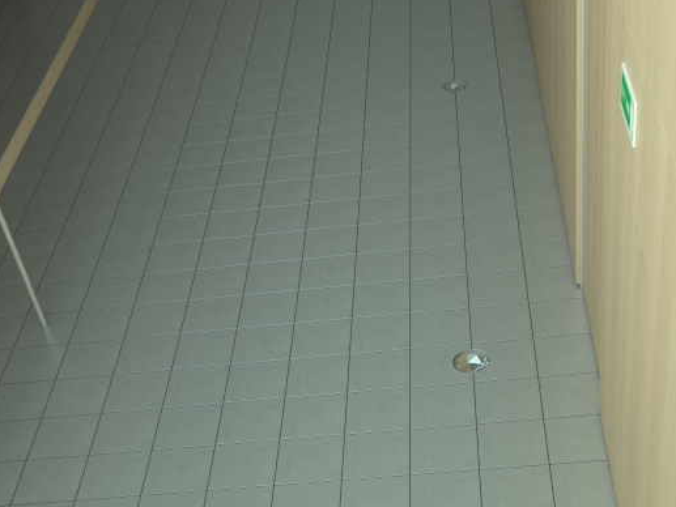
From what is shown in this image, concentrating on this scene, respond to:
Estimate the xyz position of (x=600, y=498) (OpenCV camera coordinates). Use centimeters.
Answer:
(116, 106, 476)

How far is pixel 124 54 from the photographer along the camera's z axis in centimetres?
983

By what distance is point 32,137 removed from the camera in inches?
344

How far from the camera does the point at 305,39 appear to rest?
955cm

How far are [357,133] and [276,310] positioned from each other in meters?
2.06

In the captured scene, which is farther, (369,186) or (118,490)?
(369,186)

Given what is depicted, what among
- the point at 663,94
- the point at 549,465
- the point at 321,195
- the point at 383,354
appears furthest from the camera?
the point at 321,195

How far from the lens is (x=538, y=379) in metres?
5.53

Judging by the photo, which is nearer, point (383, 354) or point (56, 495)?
point (56, 495)

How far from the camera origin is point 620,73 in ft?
13.2

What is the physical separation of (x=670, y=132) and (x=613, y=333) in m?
1.60

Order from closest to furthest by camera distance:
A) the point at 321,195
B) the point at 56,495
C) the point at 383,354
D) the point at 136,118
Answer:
the point at 56,495
the point at 383,354
the point at 321,195
the point at 136,118

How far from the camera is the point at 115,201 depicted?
7.72 metres

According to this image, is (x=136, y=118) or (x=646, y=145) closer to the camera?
(x=646, y=145)

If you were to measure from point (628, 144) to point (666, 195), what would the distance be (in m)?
0.75

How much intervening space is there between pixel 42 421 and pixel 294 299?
1.56 meters

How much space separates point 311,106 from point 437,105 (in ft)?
3.04

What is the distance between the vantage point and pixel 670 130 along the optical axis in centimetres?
308

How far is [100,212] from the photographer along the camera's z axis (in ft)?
25.0

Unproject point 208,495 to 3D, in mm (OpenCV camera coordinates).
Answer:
(-614, 1128, 5155)

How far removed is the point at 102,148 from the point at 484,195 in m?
2.92

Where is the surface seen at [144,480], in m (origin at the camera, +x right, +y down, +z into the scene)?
(-0.94, 1.08, 5.32)

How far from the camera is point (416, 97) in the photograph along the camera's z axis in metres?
8.39
